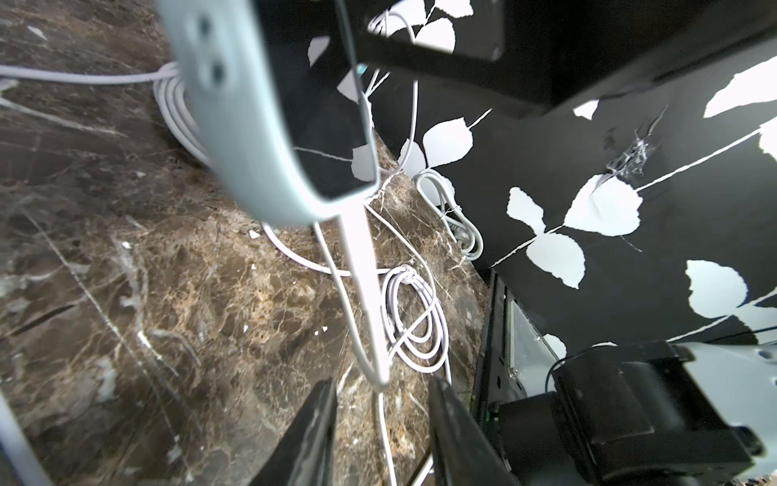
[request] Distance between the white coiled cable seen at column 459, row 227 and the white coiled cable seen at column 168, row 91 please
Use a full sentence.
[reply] The white coiled cable seen at column 168, row 91 lies at a distance from the white coiled cable seen at column 459, row 227 of about 16.8 in.
